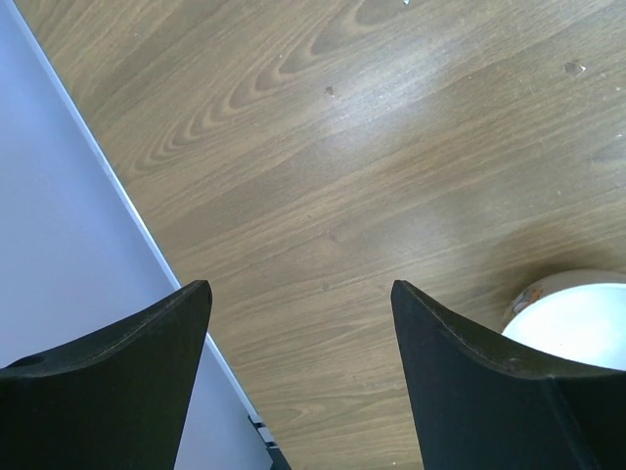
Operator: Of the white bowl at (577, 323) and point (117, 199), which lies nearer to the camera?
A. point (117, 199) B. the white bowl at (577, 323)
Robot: B
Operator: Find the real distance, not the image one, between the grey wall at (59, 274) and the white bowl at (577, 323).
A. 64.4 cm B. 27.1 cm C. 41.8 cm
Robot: C
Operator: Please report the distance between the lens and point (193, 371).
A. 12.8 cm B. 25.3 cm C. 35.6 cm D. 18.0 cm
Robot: A
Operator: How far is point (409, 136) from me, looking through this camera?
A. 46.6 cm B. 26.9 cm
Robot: B
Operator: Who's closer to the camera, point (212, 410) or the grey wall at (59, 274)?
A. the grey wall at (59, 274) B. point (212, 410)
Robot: A
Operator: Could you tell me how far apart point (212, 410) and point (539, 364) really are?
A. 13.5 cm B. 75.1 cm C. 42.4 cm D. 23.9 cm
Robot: C
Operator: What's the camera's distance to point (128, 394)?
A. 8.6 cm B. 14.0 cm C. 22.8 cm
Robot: A
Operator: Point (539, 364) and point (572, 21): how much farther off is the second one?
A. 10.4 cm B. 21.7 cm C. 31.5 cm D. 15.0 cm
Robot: D
